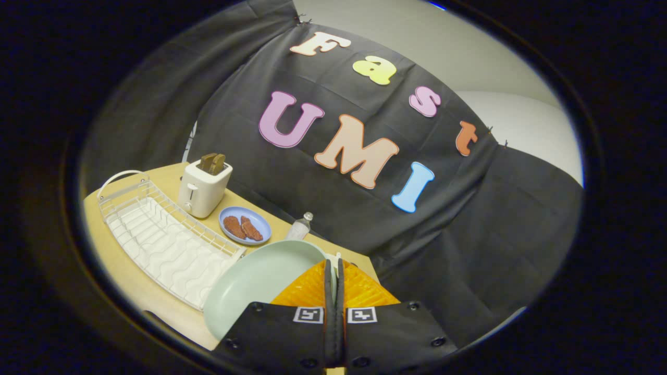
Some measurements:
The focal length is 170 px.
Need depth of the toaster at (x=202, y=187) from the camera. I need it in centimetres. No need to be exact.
40 centimeters

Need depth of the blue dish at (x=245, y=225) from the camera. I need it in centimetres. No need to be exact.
56 centimeters

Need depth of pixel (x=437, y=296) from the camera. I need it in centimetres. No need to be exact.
71 centimeters

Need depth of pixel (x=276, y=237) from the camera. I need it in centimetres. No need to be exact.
64 centimeters

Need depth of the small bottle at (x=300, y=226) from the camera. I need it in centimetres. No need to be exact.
55 centimeters

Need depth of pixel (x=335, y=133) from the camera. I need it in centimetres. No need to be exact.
78 centimeters

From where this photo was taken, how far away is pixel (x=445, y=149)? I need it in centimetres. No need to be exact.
82 centimeters

